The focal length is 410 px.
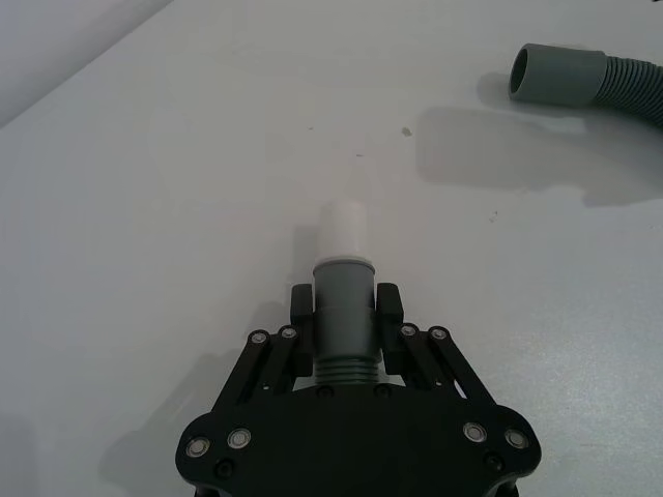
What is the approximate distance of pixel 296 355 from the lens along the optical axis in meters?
0.142

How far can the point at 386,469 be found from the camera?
0.091 m

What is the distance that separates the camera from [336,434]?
3.80 inches

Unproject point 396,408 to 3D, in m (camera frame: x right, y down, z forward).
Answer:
(0.017, 0.040, 0.103)

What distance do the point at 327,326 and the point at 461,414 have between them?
61mm

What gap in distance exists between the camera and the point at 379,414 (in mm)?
101

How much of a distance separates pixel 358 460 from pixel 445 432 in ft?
0.073

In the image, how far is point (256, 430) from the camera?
0.328ft

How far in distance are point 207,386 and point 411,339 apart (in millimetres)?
87

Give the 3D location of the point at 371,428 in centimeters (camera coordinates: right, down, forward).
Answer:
(1.0, 4.3, 9.8)

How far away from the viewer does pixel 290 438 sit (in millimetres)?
97

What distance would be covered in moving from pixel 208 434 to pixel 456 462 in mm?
59

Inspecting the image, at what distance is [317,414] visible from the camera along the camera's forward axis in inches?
4.02

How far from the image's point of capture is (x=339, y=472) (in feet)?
0.297

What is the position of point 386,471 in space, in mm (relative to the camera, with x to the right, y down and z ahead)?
(13, 50, 91)

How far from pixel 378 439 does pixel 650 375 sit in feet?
0.508

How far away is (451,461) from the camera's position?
9.2cm
